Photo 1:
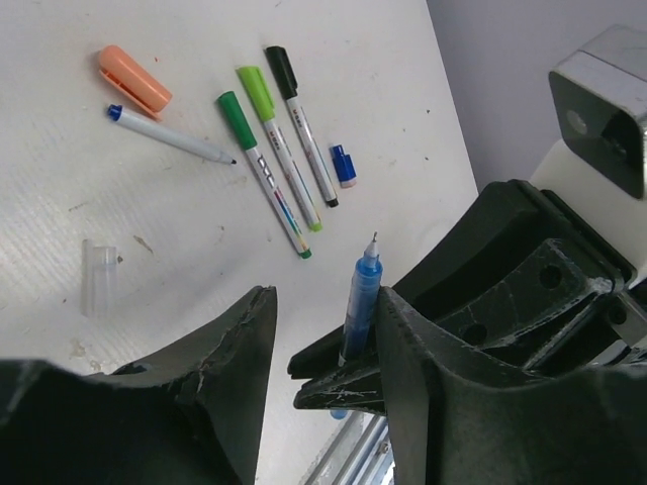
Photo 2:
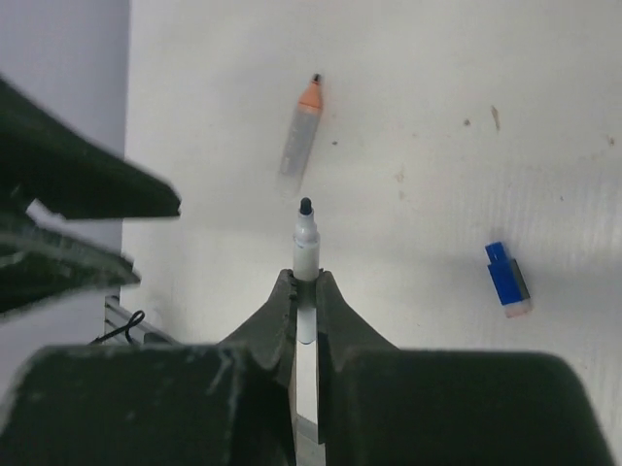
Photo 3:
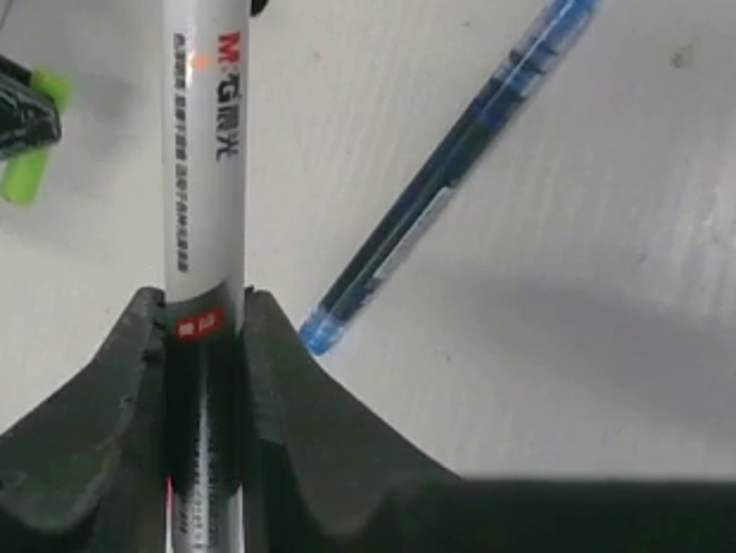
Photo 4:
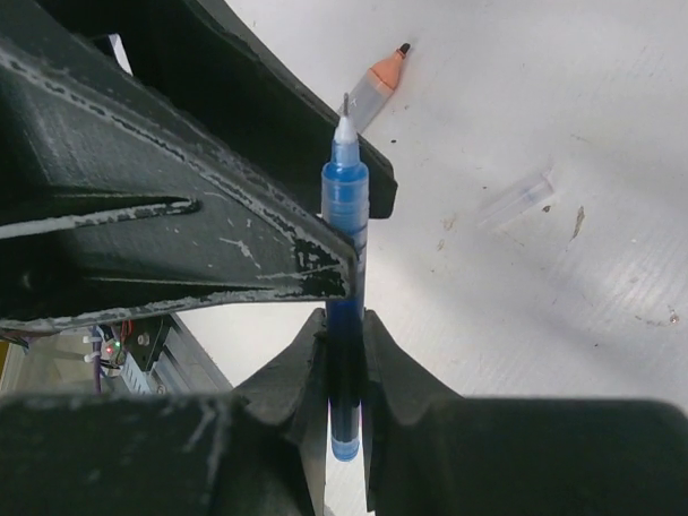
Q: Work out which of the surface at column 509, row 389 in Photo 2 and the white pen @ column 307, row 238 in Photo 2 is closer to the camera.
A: The surface at column 509, row 389 in Photo 2, by the look of it.
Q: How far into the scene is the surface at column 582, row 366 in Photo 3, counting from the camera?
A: The surface at column 582, row 366 in Photo 3 sits about 22.3 cm away.
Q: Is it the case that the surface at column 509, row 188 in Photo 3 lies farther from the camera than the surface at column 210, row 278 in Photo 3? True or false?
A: True.
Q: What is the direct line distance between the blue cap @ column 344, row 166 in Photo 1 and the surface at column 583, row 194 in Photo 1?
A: Roughly 23.9 cm.
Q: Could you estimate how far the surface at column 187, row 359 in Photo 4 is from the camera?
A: Its depth is about 41.3 cm.
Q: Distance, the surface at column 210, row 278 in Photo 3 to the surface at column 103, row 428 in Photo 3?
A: That's roughly 3.2 cm.
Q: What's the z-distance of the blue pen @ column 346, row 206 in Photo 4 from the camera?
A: 8.8 cm from the camera.
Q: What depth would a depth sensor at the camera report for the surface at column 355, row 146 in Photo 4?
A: 8.4 cm from the camera.
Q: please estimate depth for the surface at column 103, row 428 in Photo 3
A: Around 8.6 cm.
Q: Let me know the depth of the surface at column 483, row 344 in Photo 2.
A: It's roughly 21.6 cm from the lens.
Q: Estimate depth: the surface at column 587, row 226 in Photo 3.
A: 22.1 cm or so.
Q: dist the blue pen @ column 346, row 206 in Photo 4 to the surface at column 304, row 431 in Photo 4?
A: Looks like 4.3 cm.
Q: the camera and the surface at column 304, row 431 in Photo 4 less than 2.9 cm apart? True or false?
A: False.
